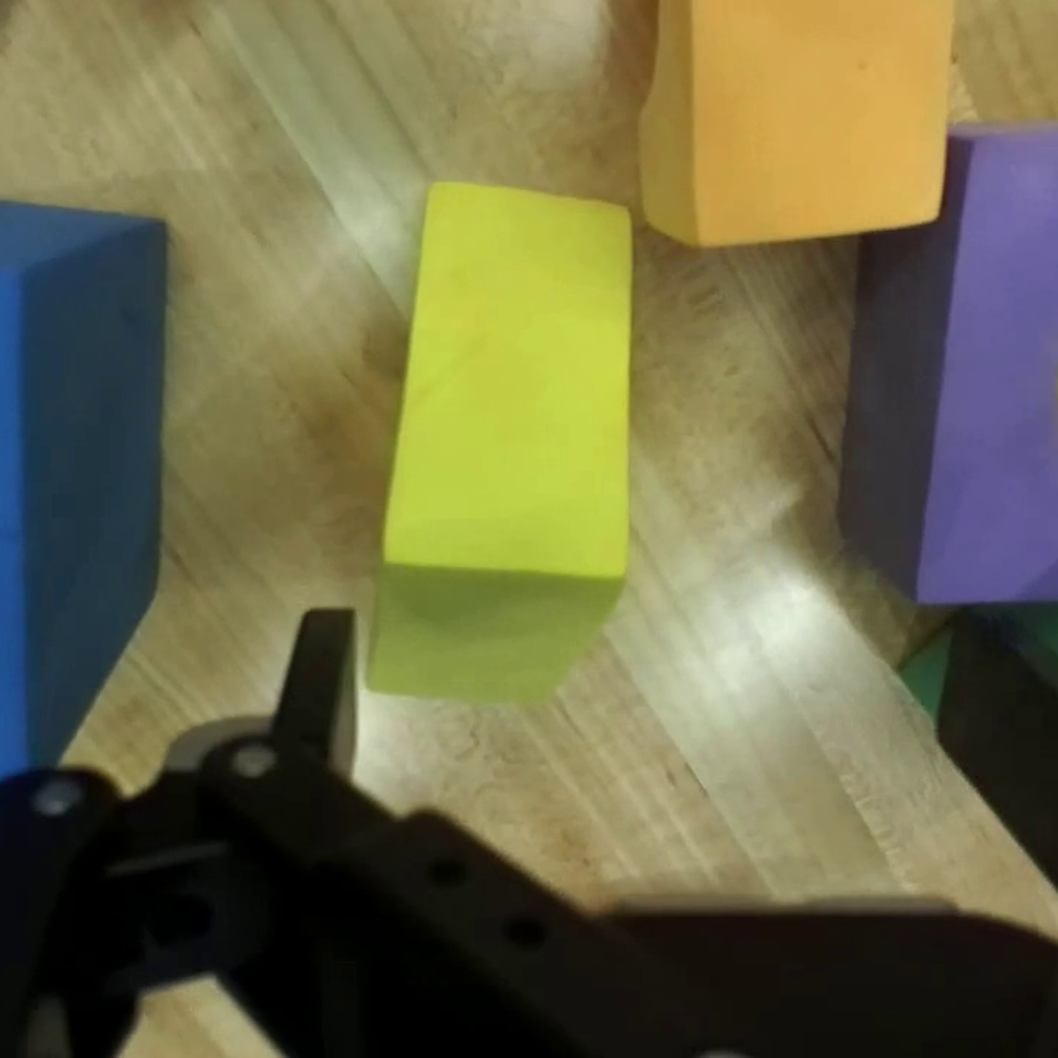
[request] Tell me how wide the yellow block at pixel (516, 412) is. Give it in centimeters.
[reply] Looks like 3.7 centimeters.
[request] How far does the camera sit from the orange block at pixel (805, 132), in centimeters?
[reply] Maybe 15.7 centimeters.
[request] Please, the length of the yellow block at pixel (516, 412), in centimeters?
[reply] It comes to about 9.8 centimeters.
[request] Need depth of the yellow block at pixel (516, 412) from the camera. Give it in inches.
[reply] 6.9 inches or so.
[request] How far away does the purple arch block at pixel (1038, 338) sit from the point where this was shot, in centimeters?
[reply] I'd estimate 16.8 centimeters.
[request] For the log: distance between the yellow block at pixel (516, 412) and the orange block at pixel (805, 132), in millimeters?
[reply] They're about 59 millimeters apart.
